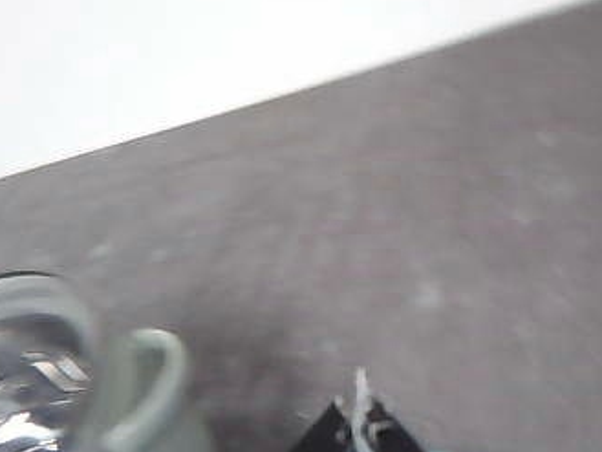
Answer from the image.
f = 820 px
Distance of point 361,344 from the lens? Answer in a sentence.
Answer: The camera is separated from point 361,344 by 530 millimeters.
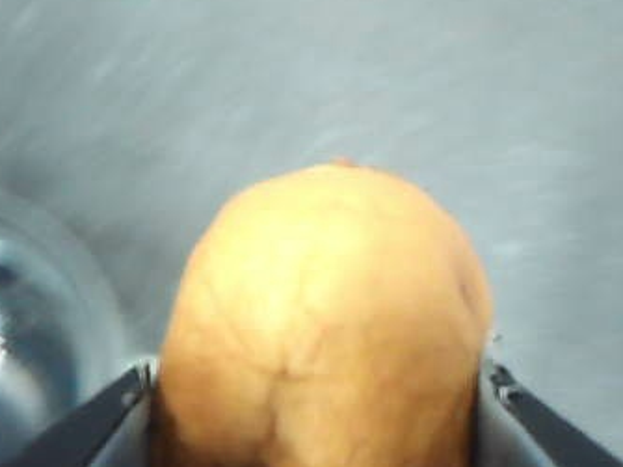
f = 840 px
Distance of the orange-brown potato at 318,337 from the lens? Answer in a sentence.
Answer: The camera is separated from the orange-brown potato at 318,337 by 107 millimeters.
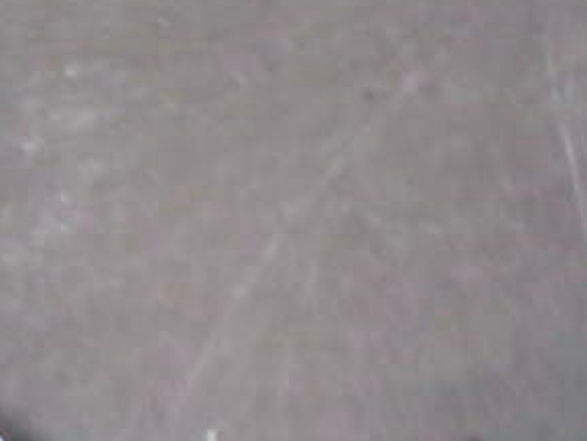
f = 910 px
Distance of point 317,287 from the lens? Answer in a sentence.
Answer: The camera is separated from point 317,287 by 380 millimeters.
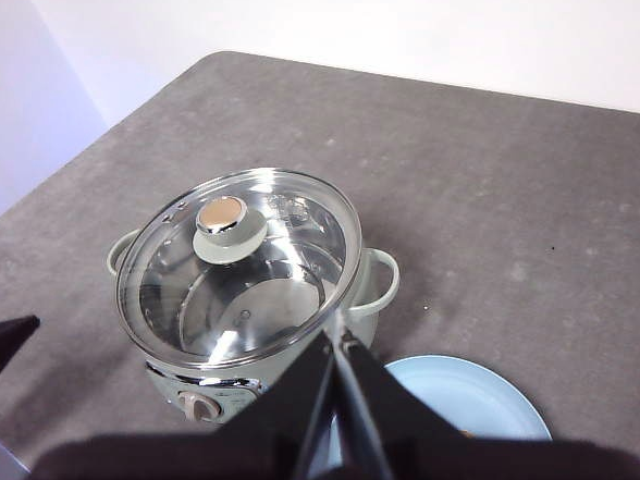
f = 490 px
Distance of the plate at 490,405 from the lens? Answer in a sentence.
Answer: The camera is separated from the plate at 490,405 by 456 millimeters.
